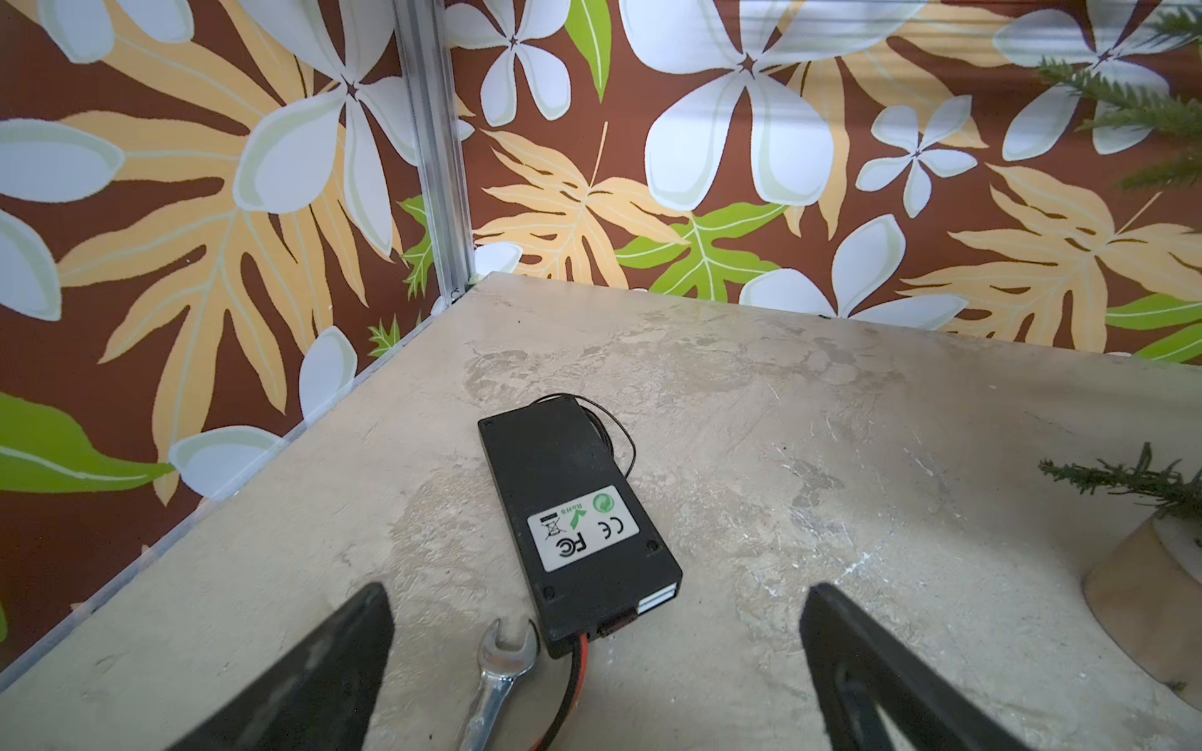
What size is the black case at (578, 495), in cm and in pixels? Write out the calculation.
Physical span ≈ 14.1 cm
Opposite edges: (548, 399), (619, 627)
Apparent span = √((619 - 548)² + (627 - 399)²) = 239 px
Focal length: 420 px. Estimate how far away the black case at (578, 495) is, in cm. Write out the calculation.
Distance from the camera = focal length · physical span / apparent span = 420 · 14.1 / 239 = 24.8 cm
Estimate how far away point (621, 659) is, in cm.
18.9
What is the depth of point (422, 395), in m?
0.337
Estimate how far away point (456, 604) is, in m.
0.206
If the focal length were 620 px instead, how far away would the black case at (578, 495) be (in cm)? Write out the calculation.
Distance from the camera = focal length · physical span / apparent span = 620 · 14.1 / 239 = 36.6 cm
